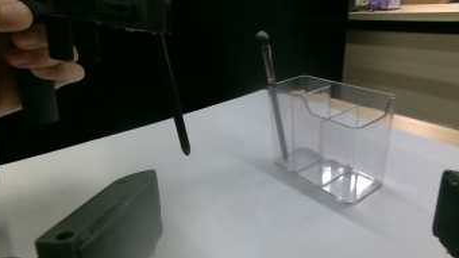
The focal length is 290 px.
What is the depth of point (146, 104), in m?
0.843
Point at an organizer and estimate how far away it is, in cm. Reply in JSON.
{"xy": [343, 154], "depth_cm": 27.4}
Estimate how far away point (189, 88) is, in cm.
90.8
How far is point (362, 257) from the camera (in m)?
0.238
